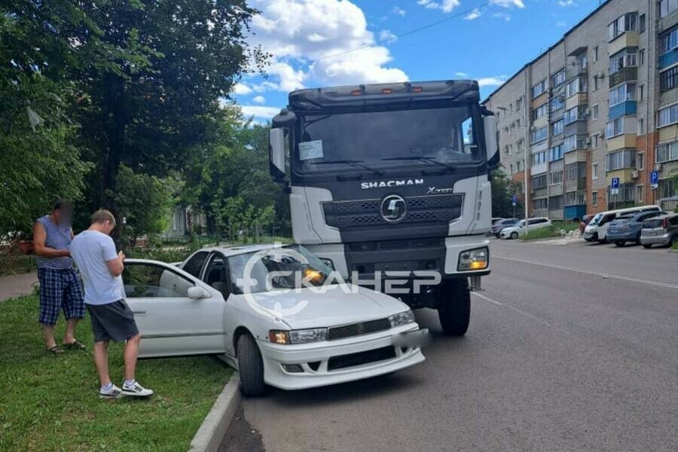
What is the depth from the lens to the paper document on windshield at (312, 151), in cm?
683.6
